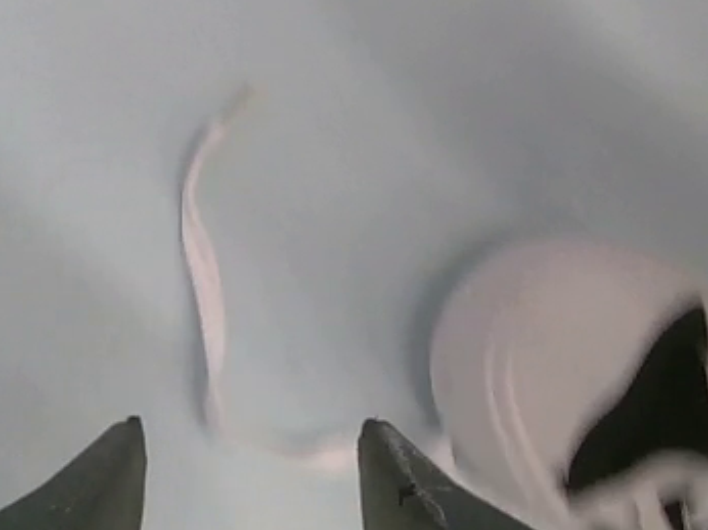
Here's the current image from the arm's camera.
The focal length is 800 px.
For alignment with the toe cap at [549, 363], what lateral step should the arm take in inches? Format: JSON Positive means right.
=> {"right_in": 3.3}
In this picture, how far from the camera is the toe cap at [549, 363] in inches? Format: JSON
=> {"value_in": 8.9}
